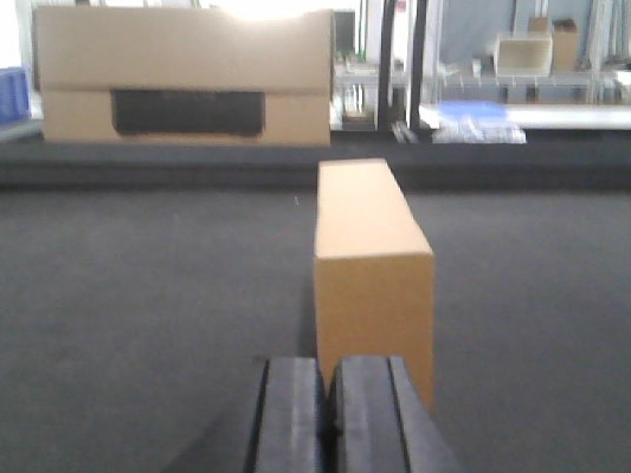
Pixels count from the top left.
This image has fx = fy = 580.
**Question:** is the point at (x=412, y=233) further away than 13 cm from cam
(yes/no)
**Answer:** Yes.

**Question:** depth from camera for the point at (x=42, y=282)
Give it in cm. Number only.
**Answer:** 62.8

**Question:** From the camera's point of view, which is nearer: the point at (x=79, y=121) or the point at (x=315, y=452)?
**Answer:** point at (x=315, y=452)

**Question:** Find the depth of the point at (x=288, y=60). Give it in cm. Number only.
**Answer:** 95.3

